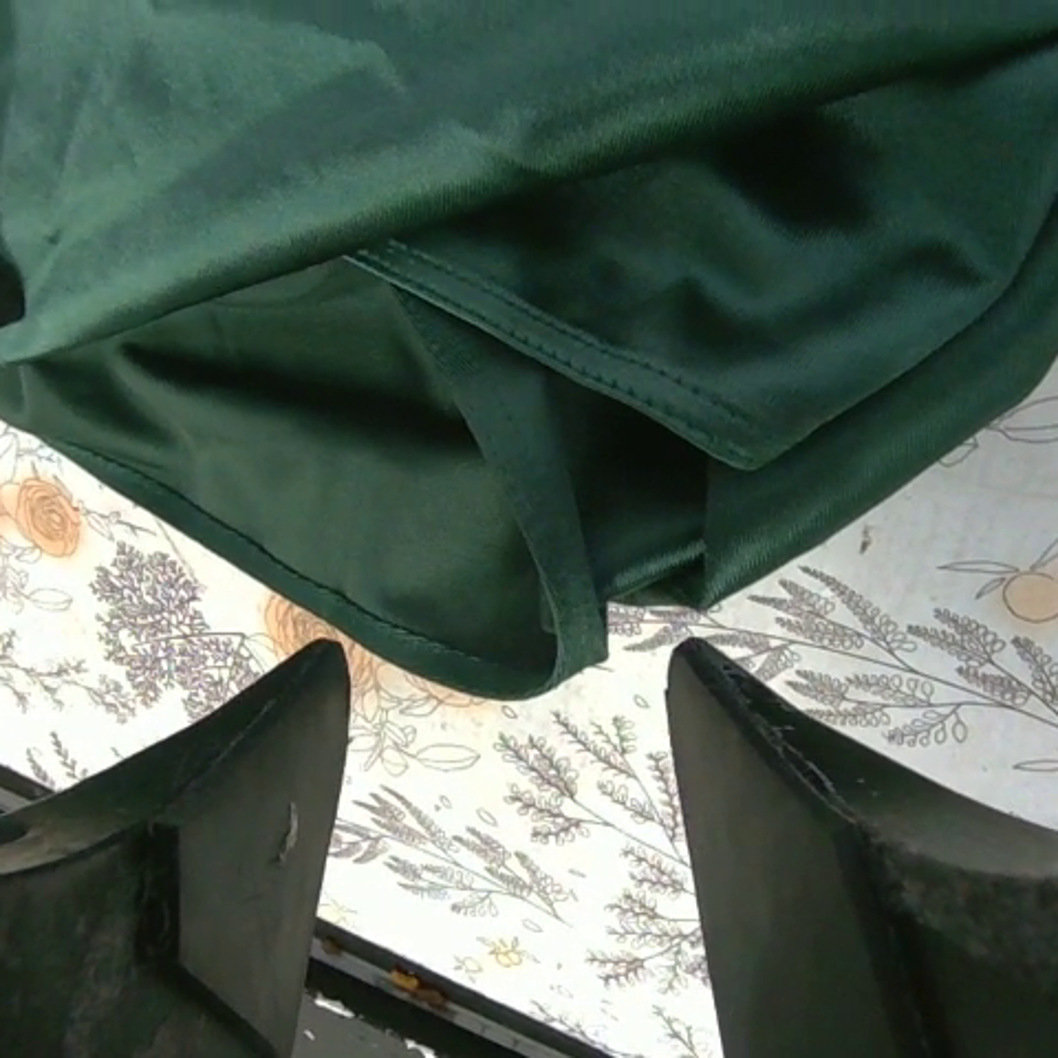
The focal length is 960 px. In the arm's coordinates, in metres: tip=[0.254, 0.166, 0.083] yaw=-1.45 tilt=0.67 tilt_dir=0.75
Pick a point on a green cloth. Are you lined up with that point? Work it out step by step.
Green cloth: pixel (538, 287)
Going straight down, the gripper lands at: (606, 560)
Error right in the picture ≈ -0.015 m
Error up in the picture ≈ 0.052 m
Picture right, in the arm's axes = (cos(yaw), sin(yaw)) = (cos(-1.45), sin(-1.45)) = (0.121, -0.993)
Picture up, in the arm's axes = (-sin(yaw), cos(yaw)) = (0.993, 0.121)
Move = error right × picture right + error up × picture up = -0.015 × (0.121, -0.993) + 0.052 × (0.993, 0.121) = (0.050, 0.021) m
New position = tip + move = (0.254, 0.166) + (0.050, 0.021) = (0.304, 0.187) m
Length of the move = √(0.050² + 0.021²) = 0.054 m
Lined up (within 0.02 m)? 0.054 ≥ 0.02, so no
